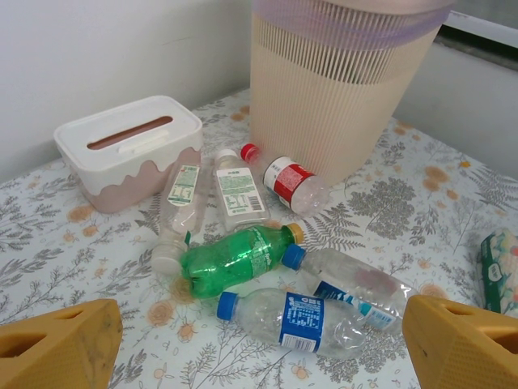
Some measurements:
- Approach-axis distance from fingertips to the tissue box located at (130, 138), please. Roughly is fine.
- Projected onto the approach axis, the distance from the fingertips to the tissue box comes to 37 centimetres.
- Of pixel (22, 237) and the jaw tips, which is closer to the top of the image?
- Pixel (22, 237) is nearer the top of the image than the jaw tips.
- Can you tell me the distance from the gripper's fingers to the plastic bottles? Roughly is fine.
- The separation between the fingertips and the plastic bottles measures 26 centimetres.
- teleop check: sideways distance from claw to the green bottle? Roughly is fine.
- The side-to-side move that centers the gripper on the green bottle is 3 centimetres to the left.
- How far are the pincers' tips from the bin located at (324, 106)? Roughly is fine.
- Measured from the fingertips, the bin is 39 centimetres away.
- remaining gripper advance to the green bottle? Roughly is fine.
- Counting only the direction the gripper points, the green bottle is ahead of the jaw tips by 23 centimetres.
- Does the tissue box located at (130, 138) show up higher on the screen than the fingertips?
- Yes.
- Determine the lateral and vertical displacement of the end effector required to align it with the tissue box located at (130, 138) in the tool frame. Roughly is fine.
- In the gripper's own frame, pointing the fingers straight at the tissue box located at (130, 138) calls for a shift of 18 centimetres to the left and 5 centimetres down.
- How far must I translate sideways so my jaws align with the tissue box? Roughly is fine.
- Compared with the fingertips, the tissue box sits off to the side by 18 centimetres to the left.
